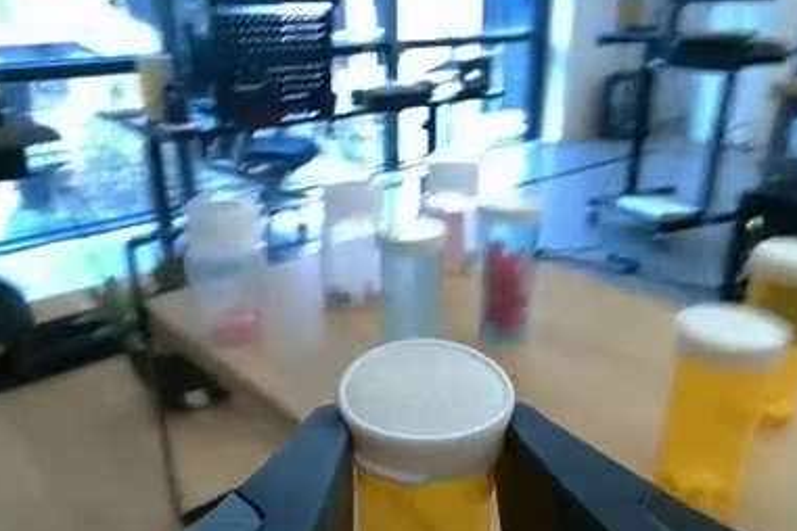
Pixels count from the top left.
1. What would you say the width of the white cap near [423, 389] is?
0.024 m
